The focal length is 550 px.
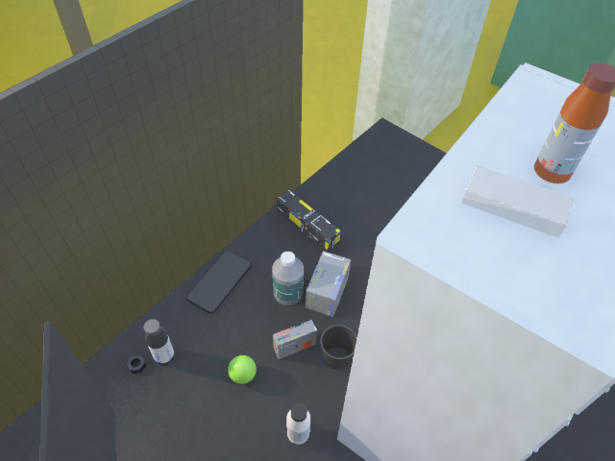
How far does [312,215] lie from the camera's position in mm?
1345

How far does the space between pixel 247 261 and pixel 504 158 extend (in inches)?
30.76

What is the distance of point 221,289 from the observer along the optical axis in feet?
4.13

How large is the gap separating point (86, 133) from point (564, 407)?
43.80 inches

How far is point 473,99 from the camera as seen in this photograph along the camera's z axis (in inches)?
110.05

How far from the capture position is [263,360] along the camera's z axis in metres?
1.16

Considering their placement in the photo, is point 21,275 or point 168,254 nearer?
point 21,275

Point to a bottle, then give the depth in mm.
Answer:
[298,424], 984 mm

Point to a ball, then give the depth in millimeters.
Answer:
[242,369], 1092 millimeters

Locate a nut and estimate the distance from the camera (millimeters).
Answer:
(134, 361), 1149 millimeters

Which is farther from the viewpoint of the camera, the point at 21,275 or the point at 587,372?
the point at 21,275

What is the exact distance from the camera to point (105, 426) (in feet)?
2.92

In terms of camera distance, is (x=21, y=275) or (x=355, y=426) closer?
(x=355, y=426)

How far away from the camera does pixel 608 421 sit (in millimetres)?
1098

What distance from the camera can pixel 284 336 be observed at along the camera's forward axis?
1.13 m

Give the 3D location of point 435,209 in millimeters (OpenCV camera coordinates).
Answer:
(138, -22, 591)

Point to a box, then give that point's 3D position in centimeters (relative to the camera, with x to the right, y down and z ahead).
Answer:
(307, 221), at (0.1, -2.2, 133.3)

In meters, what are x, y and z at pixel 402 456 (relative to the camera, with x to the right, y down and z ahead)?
(0.157, 0.376, 0.911)

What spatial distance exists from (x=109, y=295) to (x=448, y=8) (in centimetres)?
155.9

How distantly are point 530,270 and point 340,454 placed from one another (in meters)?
0.66

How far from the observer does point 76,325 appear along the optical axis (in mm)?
1597
